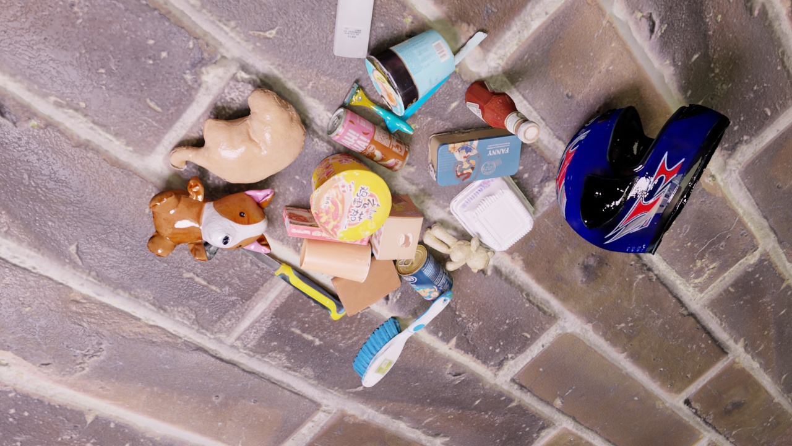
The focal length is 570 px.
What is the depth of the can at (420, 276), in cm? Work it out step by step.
Edge pixels: (399, 260), (435, 299)
True span ~ 11.2 cm
Span in the image = sqrt((435 - 399)**2 + (299 - 260)**2) = 53 px
Distance = focal length * true span / span in the image = 570 * 11.2 / 53 = 120.5 cm
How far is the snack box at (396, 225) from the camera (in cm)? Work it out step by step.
Edge pixels: (396, 194), (396, 259)
True span ~ 12.5 cm
Span in the image = 259 - 194 = 65 px
Distance = focal length * true span / span in the image = 570 * 12.5 / 65 = 109.6 cm
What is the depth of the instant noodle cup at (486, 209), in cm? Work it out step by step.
Edge pixels: (471, 183), (518, 240)
True span ~ 15.3 cm
Span in the image = sqrt((518 - 471)**2 + (240 - 183)**2) = 74 px
Distance = focal length * true span / span in the image = 570 * 15.3 / 74 = 117.9 cm
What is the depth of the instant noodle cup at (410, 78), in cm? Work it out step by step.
Edge pixels: (377, 92), (452, 53)
True span ~ 13.9 cm
Span in the image = sqrt((452 - 377)**2 + (92 - 53)**2) = 85 px
Distance = focal length * true span / span in the image = 570 * 13.9 / 85 = 93.2 cm
